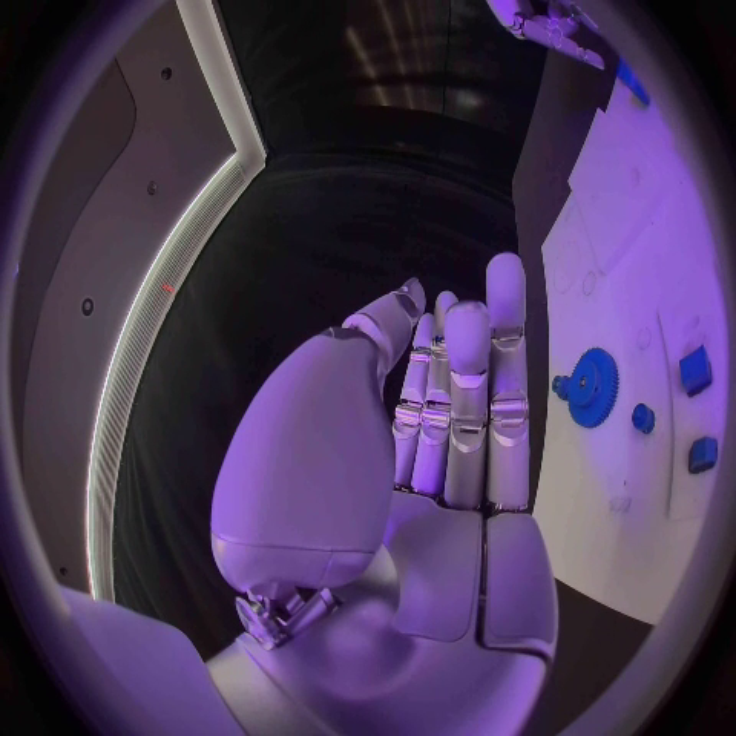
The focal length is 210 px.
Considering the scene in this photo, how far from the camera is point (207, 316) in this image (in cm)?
85.8

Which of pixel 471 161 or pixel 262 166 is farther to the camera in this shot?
pixel 262 166

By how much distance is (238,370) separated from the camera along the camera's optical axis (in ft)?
2.413

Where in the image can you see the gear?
(588,385)

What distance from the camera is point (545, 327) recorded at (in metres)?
0.257

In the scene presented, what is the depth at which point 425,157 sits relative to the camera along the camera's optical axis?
0.991m

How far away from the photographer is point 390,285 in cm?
74.0

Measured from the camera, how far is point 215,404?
0.709 metres

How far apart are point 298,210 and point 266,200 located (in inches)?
14.15

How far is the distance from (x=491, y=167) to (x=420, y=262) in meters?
0.832

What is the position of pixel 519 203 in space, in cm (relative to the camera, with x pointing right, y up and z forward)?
(39.9, 35.9, 40.8)

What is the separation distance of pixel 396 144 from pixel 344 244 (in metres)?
0.792

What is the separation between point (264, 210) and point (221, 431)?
1045mm

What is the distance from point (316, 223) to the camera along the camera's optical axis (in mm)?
911

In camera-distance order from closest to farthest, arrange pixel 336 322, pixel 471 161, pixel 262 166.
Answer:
pixel 336 322 → pixel 471 161 → pixel 262 166

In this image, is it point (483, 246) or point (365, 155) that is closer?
point (483, 246)

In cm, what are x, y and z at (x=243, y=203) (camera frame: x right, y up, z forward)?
(-91.8, 95.9, 115.4)

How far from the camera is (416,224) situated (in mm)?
822
